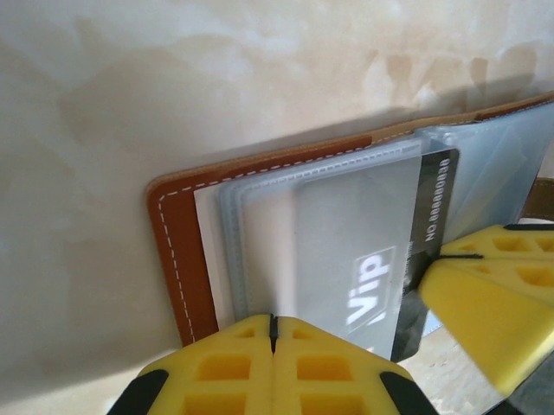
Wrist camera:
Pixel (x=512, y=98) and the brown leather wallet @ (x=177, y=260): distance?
13.0 cm.
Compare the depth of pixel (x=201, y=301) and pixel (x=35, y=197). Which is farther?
Pixel (x=201, y=301).
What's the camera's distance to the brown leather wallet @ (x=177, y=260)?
7.7 cm.
